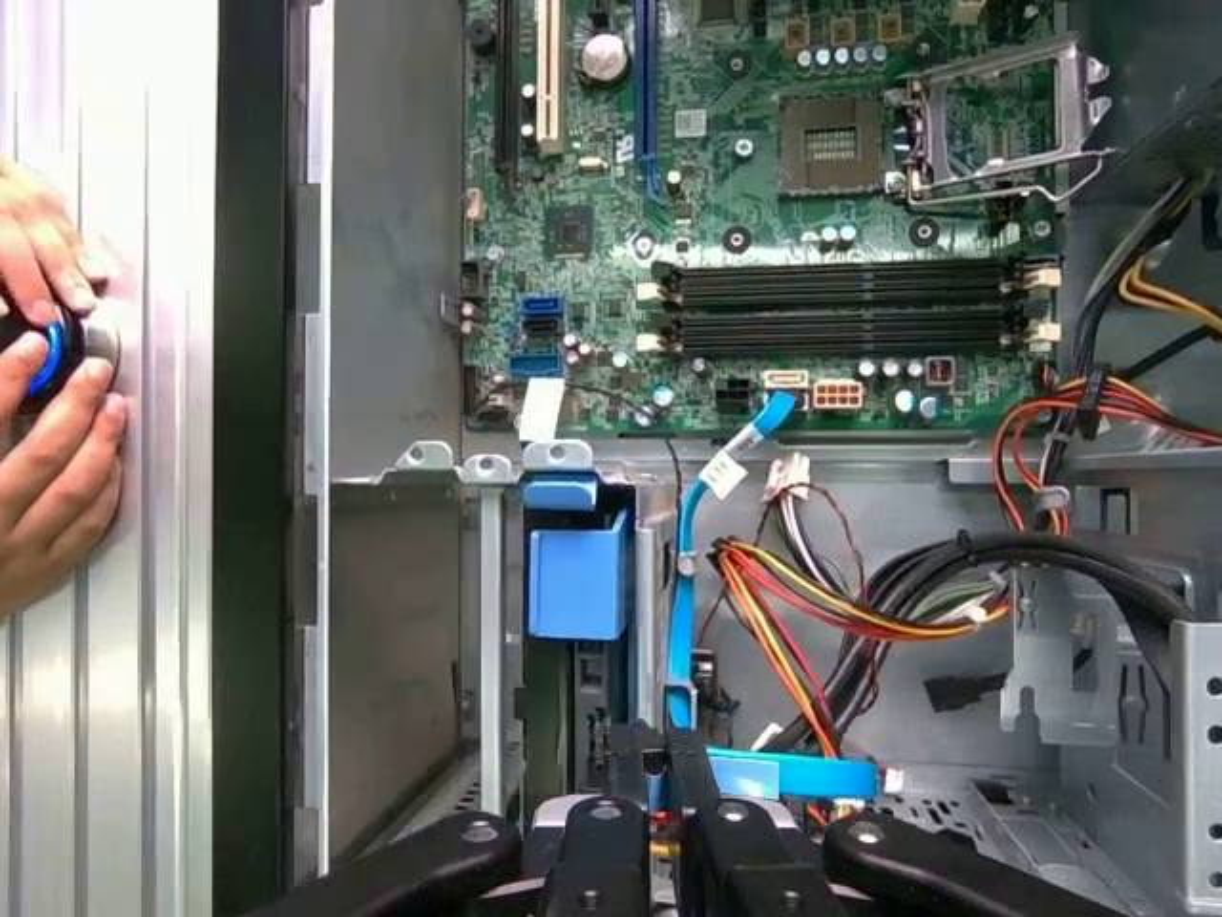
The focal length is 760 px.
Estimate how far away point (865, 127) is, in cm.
30.6
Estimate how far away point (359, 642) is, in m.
0.246
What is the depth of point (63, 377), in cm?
36.2
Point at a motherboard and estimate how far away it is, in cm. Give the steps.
Position in the image: (732, 201)
Edge pixels: (464, 217), (1054, 217)
Apparent size = 1054 - 464 = 590 px
Actual size ≈ 24.3 cm
Depth = focal length * actual size / apparent size = 760 * 24.3 / 590 = 31.3 cm
